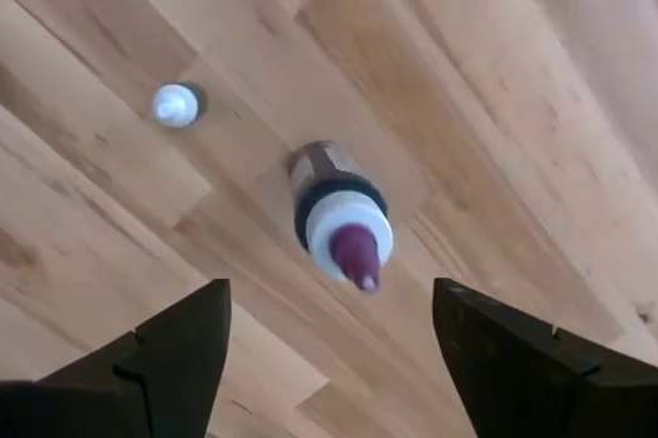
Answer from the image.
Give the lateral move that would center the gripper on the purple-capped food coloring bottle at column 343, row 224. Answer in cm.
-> 0.5 centimeters to the right.
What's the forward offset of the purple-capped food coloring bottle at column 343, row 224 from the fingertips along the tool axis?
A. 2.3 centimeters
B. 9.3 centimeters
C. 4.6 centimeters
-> A
